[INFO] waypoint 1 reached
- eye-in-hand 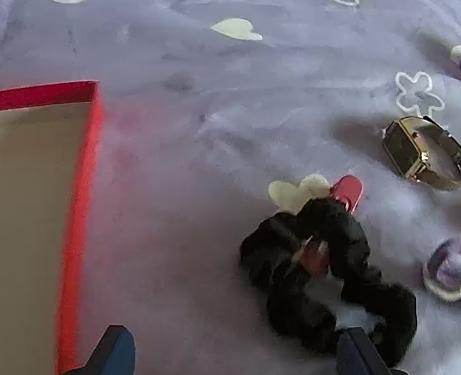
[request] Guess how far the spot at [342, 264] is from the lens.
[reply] 16.2 cm
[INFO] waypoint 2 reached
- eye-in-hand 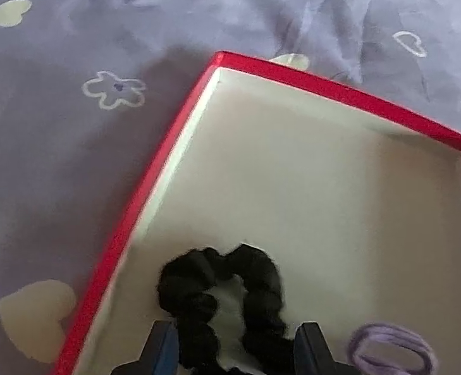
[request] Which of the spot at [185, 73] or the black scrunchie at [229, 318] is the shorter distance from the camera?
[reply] the black scrunchie at [229, 318]
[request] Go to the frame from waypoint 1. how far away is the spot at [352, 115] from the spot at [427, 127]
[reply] 5.7 cm
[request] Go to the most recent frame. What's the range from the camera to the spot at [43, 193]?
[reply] 18.9 cm
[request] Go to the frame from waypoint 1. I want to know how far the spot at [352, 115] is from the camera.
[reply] 24.1 cm
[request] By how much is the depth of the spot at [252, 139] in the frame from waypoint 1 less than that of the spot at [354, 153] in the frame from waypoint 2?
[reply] 4.1 cm
